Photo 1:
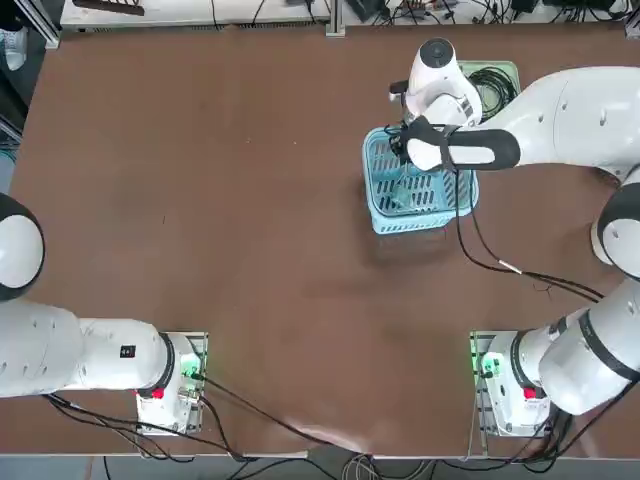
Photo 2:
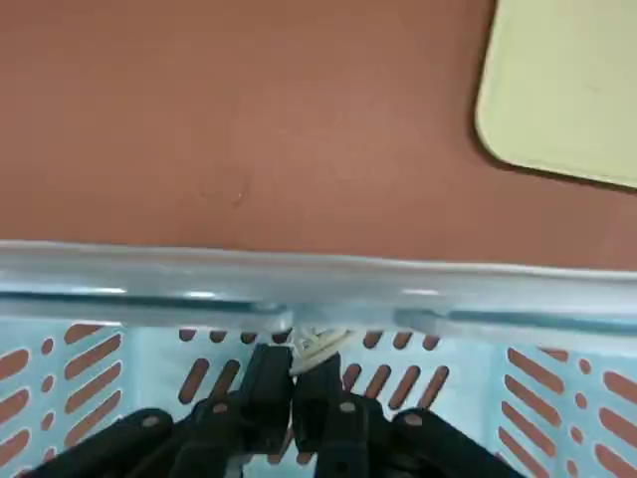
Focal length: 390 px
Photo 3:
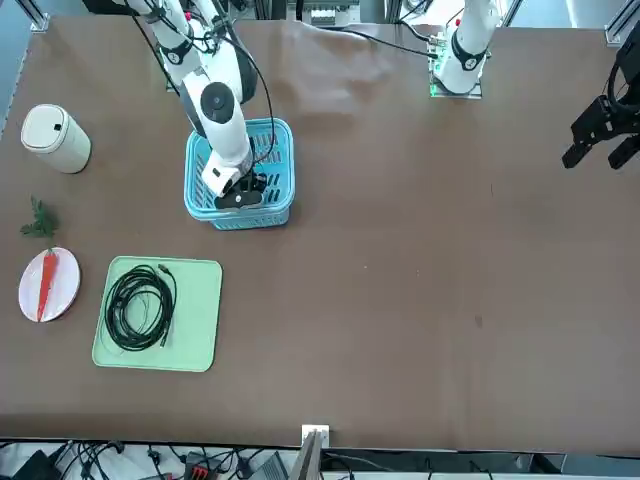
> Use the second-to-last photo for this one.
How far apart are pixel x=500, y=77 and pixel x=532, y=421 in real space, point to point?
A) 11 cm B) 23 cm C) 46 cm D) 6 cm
B
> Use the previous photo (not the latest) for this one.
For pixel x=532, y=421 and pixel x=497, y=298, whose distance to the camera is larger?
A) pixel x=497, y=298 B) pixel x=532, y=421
B
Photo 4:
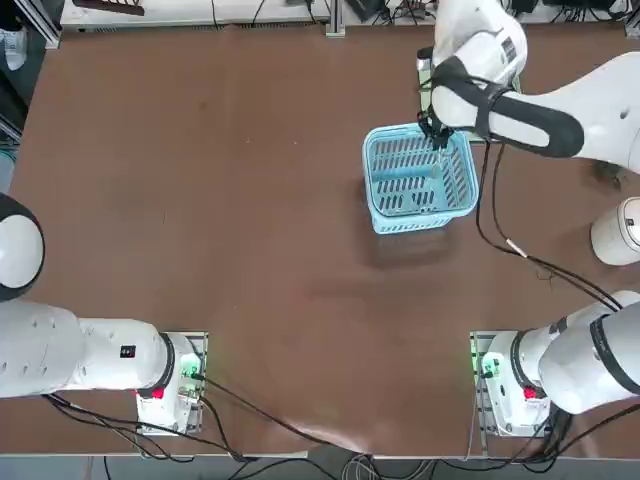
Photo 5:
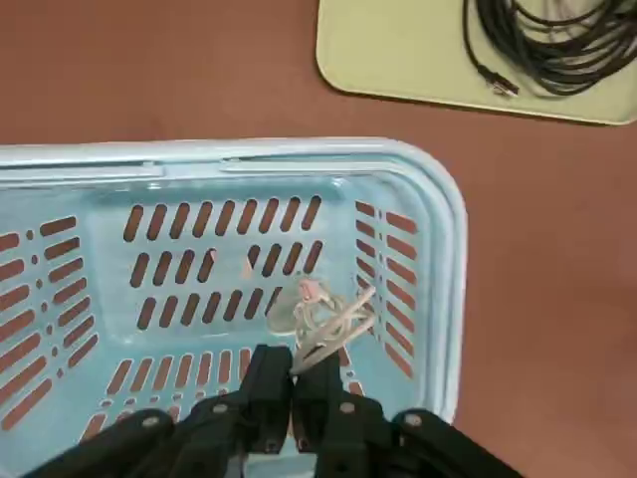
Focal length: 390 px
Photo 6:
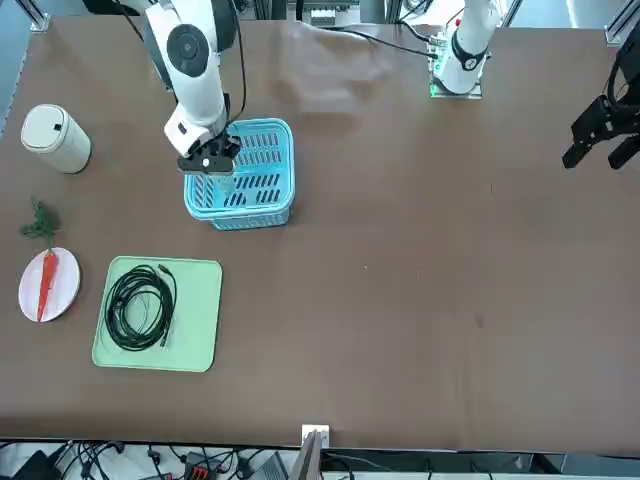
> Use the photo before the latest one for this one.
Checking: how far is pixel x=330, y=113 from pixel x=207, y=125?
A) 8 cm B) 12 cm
B
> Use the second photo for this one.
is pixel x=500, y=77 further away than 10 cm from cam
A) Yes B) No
A
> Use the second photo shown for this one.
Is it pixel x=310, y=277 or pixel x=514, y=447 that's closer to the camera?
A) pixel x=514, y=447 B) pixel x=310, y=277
B
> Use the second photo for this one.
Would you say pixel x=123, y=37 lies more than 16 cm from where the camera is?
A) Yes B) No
A
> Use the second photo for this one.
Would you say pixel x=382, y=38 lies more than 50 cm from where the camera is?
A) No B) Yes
A
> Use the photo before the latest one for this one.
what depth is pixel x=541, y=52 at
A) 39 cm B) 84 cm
A
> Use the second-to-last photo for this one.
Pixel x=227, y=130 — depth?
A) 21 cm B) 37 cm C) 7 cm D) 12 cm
B
